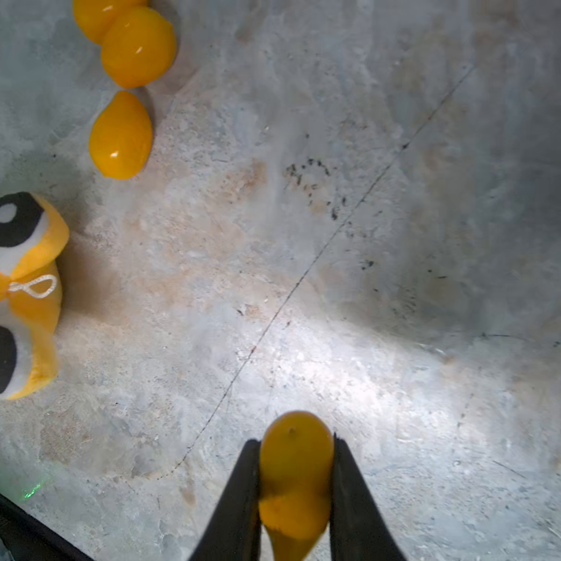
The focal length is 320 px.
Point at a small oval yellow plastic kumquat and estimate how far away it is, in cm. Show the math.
Position in the image: (120, 143)
Edges: (104, 174), (140, 102)
Span in pixels = √((140 - 104)² + (174 - 102)²) = 80 px
Physical span ≈ 3.8 cm
Distance = focal length × physical span / span in pixels = 320 × 3.8 / 80 = 15.2 cm
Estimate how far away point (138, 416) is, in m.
0.20
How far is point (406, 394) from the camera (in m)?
0.14
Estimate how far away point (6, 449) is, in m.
0.25
